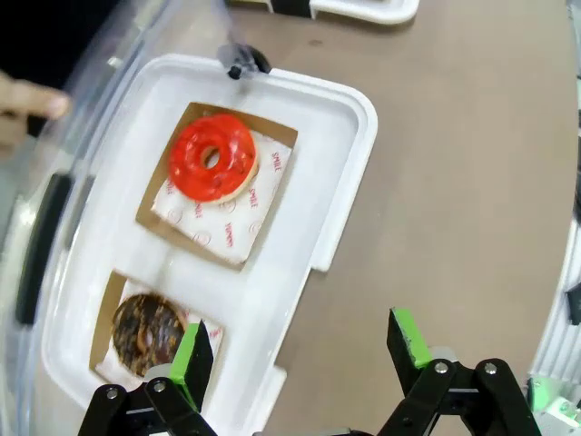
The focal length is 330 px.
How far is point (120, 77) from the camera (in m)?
0.17
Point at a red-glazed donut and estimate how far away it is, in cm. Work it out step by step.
Location: (222, 133)
Edge pixels: (181, 191), (245, 127)
Apparent span = √((245 − 181)² + (191 − 127)²) = 91 px
Real span ≈ 9.0 cm
Depth = focal length × real span / apparent span = 330 × 9.0 / 91 = 32.6 cm
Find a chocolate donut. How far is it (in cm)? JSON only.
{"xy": [148, 322], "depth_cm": 29.8}
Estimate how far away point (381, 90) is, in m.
0.33
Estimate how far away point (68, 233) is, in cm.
34.4
